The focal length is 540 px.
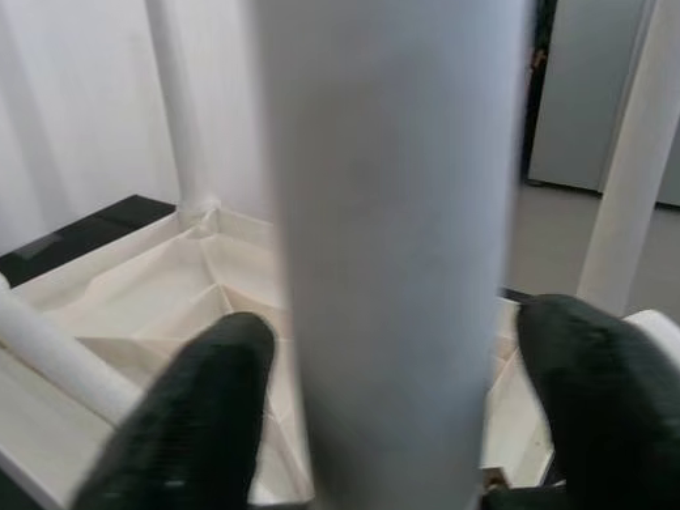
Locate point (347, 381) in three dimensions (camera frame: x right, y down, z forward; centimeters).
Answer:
(0.1, 1.9, 7.8)

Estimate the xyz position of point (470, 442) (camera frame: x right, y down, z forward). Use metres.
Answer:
(0.021, 0.031, 0.086)

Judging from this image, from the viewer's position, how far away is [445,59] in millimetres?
63

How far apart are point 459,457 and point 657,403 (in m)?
0.033

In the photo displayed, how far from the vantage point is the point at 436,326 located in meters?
0.072

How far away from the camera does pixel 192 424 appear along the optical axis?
2.65 inches

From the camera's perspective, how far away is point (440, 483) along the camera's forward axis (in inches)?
3.34

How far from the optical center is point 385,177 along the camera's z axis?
0.071m

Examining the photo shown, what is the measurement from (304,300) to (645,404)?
0.046 meters

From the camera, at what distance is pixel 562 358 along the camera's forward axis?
0.076 metres

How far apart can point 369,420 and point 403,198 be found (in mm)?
33

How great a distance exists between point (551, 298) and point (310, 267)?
0.137 feet

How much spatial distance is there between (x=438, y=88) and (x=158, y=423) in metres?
0.054

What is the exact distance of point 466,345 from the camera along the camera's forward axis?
0.077 metres

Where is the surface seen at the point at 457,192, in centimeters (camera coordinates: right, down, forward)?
(1.7, -0.9, 7.5)

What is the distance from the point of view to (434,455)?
8.2 cm

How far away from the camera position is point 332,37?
6.3cm
